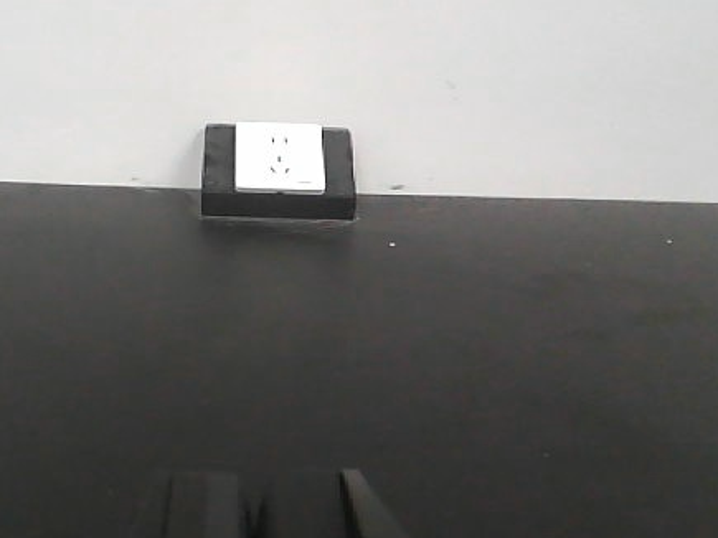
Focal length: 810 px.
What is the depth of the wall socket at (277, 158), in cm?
80.1
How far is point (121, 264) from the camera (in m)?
0.664
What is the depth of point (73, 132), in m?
0.835
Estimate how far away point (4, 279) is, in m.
0.628
